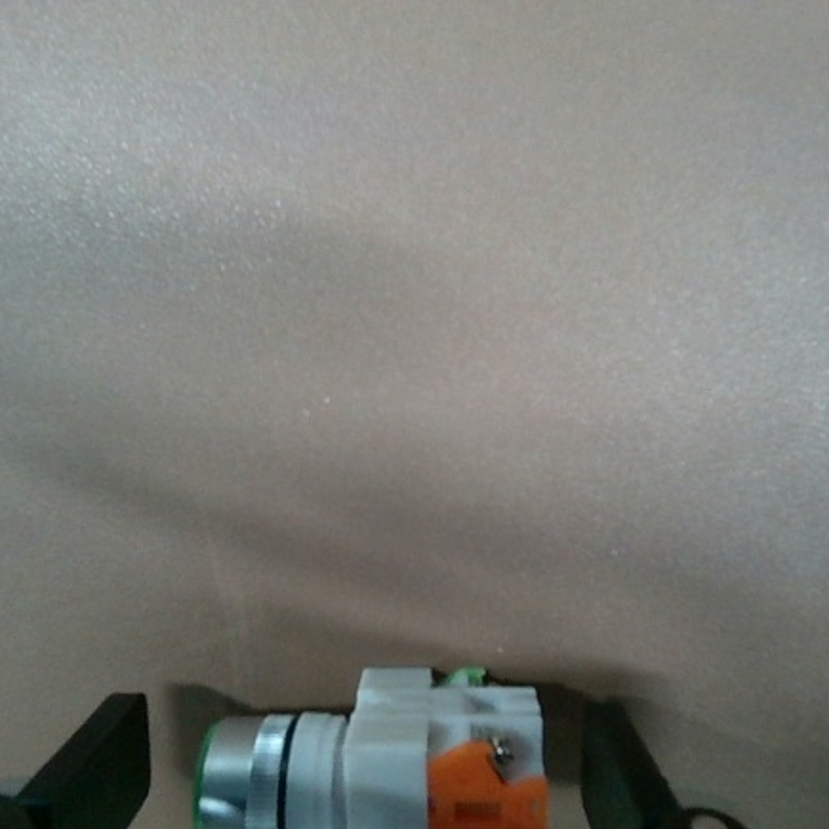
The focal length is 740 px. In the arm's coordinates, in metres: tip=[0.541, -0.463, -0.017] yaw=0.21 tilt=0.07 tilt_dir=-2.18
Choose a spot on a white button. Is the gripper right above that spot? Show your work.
White button: at (370, 799)
Spot straight below the gripper: (367, 745)
Gap right in the picture ~ 0.006 m
Gap up in the picture ~ 0.012 m, after correcting for the viewing angle (in raw pixels, the point is below the landing spot)
Picture right, in the arm's axes = (cos(yaw), sin(yaw)) = (cos(0.21), sin(0.21)) = (0.978, 0.208)
Picture up, in the arm's axes = (-sin(yaw), cos(yaw)) = (-0.208, 0.978)
Move = gap right * picture right + gap up * picture up = 0.006 * (0.978, 0.208) + 0.012 * (-0.208, 0.978) = (0.003, 0.013) m
New position = tip + move = (0.541, -0.463) + (0.003, 0.013) = (0.544, -0.450) m
Length of the move = sqrt(0.003**2 + 0.013**2) = 0.013 m
Lined up (within 0.02 m)? 0.013 < 0.02, so yes
